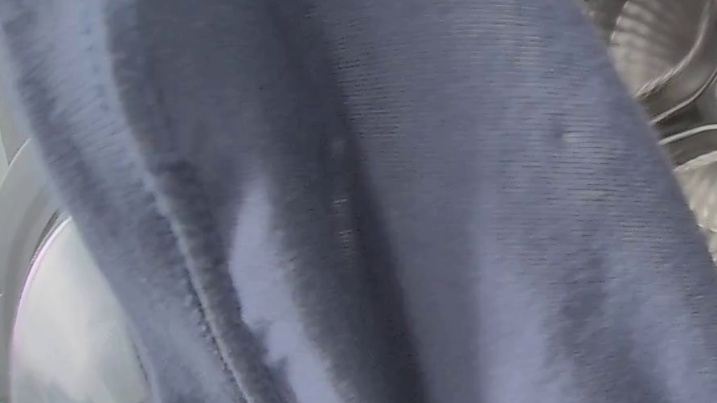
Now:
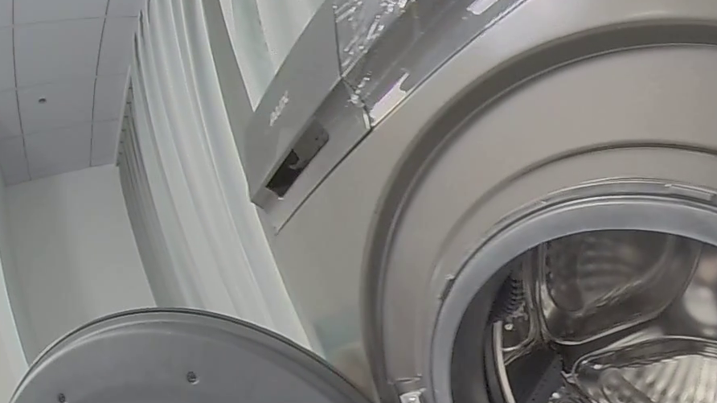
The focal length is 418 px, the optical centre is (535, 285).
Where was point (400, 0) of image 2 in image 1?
out of view
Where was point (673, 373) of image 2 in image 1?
[707, 176]
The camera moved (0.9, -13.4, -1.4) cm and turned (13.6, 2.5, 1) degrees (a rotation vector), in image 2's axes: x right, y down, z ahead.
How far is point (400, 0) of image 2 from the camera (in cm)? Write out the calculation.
In image 1: out of view, so can't triangulate
Estimated depth: about 19.9 cm
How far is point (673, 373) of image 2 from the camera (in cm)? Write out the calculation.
In image 1: (707, 176)
Lens distortion: too large to triangulate
Estimated depth: about 52.6 cm
